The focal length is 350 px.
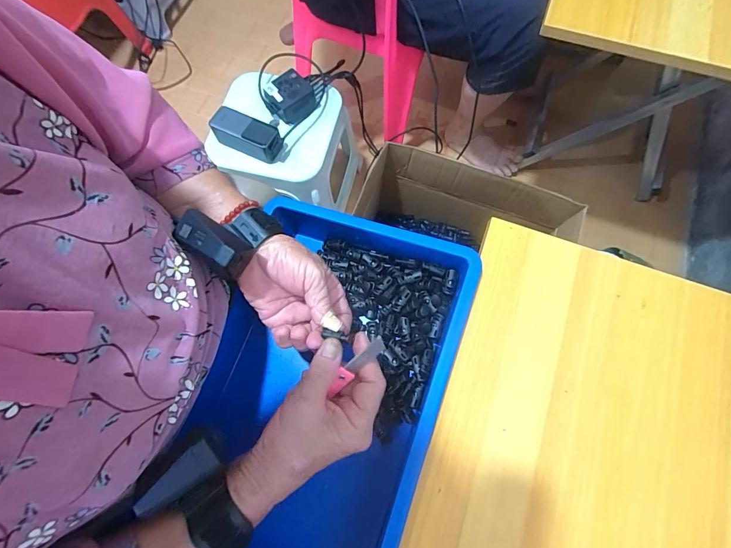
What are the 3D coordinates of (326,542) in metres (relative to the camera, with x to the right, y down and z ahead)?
(-0.040, 0.275, 0.354)

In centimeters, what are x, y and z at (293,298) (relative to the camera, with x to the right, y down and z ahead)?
(-7.4, 2.5, 35.3)

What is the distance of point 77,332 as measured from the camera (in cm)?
21.3

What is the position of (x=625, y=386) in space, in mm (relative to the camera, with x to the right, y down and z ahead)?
(243, 105, 333)

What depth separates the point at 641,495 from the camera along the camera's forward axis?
302 mm

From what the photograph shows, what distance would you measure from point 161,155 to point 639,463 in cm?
50.7

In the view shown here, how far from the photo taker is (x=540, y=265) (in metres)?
0.363

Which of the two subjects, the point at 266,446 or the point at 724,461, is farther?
the point at 724,461

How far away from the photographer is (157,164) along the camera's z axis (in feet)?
1.016

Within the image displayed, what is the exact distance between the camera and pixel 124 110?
292mm

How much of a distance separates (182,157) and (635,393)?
477 mm

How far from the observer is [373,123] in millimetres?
1043

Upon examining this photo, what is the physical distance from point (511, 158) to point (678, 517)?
0.837 metres

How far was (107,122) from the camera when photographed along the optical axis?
0.917 feet

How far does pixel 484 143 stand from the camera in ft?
3.130

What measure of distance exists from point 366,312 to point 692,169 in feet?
3.717

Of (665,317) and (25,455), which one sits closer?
(25,455)

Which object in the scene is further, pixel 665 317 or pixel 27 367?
pixel 665 317

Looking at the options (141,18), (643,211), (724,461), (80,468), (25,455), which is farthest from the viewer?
(141,18)

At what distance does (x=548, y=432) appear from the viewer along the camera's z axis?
314mm

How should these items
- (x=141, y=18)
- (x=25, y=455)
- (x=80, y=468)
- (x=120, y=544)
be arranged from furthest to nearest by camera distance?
(x=141, y=18), (x=120, y=544), (x=80, y=468), (x=25, y=455)

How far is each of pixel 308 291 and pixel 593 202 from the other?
98.4cm

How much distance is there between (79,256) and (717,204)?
125.3 cm
